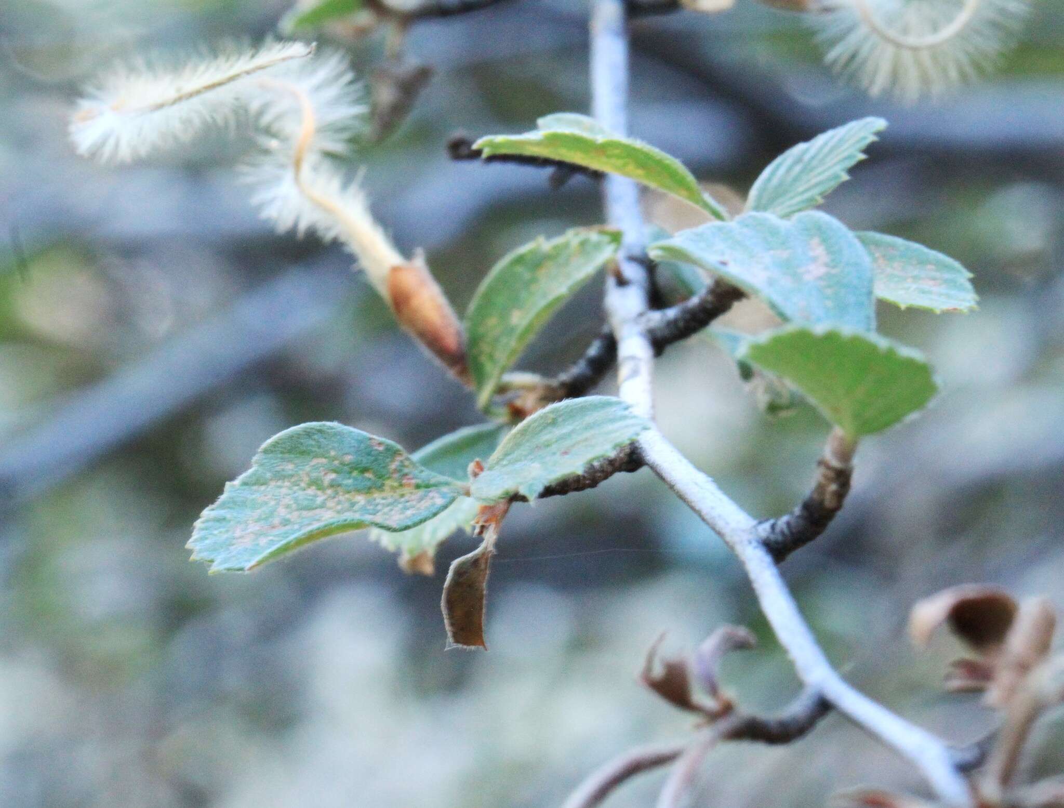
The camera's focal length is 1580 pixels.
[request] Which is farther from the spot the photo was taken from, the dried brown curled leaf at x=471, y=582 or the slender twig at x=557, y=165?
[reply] the slender twig
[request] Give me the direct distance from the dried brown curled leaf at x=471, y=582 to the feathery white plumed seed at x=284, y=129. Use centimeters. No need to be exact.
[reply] 5 centimeters
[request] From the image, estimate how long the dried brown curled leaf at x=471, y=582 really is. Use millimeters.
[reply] 10 millimeters
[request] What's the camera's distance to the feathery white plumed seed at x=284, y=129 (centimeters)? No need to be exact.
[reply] 14 centimeters
